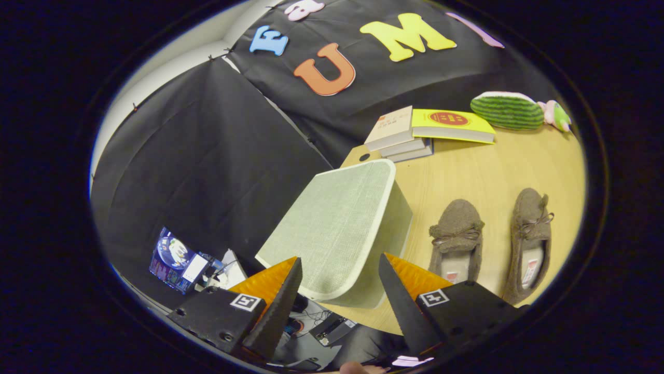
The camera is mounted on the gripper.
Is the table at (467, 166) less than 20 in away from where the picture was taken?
yes
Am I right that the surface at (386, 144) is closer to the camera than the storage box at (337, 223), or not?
no
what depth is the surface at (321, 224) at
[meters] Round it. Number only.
0.25
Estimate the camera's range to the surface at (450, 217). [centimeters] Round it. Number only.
23
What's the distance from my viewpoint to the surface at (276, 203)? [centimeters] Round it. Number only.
103
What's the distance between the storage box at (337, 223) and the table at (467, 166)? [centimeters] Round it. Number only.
38
